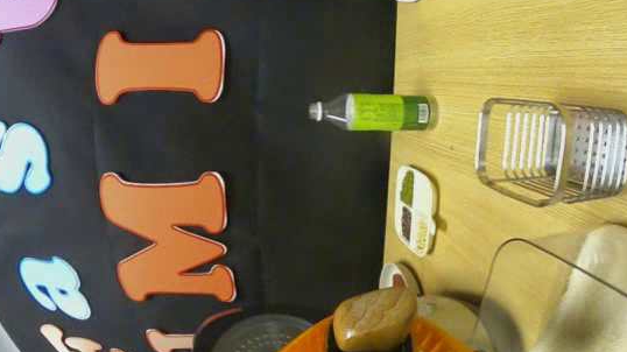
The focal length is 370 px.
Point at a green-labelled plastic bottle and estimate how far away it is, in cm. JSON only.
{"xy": [358, 111], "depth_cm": 54.2}
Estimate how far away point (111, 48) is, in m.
0.630
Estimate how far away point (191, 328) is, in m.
0.792
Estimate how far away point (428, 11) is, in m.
0.604
